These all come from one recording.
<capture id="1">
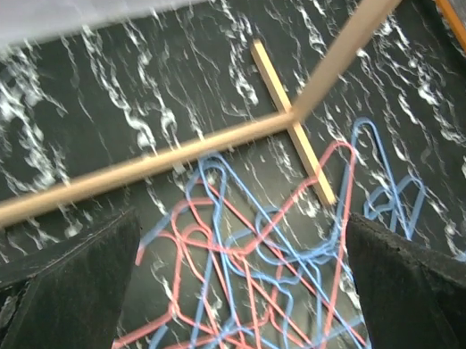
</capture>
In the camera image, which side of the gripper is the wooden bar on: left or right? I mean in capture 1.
left
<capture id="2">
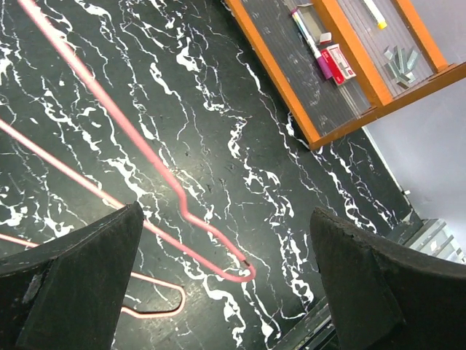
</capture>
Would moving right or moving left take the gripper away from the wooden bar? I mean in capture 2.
left
